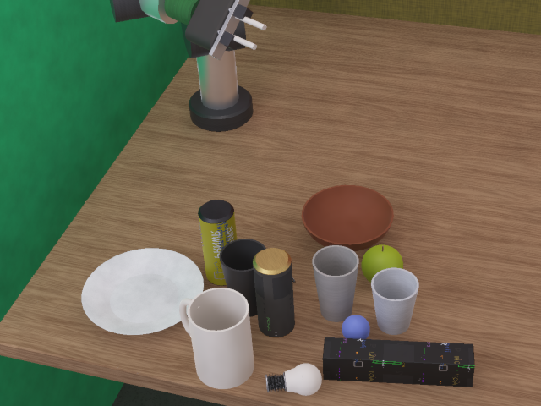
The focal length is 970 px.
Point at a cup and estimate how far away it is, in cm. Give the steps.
Position in the image: (394, 288)
Edge pixels: (395, 268), (395, 334)
Span in the image = 334 − 268 = 66 px
True span ≈ 9.4 cm
Depth = focal length × true span ÷ span in the image = 970 × 9.4 ÷ 66 = 138.2 cm
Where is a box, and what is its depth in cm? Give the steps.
Position in the image: (398, 362)
Edge pixels: (322, 358), (474, 365)
Span in the image = √((474 − 322)² + (365 − 358)²) = 152 px
True span ≈ 20.1 cm
Depth = focal length × true span ÷ span in the image = 970 × 20.1 ÷ 152 = 128.3 cm
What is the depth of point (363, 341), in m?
1.315
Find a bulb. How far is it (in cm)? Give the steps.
Position in the image: (297, 380)
Edge pixels: (265, 379), (321, 379)
Span in the image = 321 − 265 = 56 px
True span ≈ 7.5 cm
Depth = focal length × true span ÷ span in the image = 970 × 7.5 ÷ 56 = 129.9 cm
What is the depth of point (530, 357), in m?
1.336
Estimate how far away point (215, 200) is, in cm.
142.5
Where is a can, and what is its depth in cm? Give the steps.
Position in the image: (274, 292)
Edge pixels: (255, 294), (292, 291)
Span in the image = √((292 − 255)² + (294 − 291)²) = 37 px
True span ≈ 5.2 cm
Depth = focal length × true span ÷ span in the image = 970 × 5.2 ÷ 37 = 136.3 cm
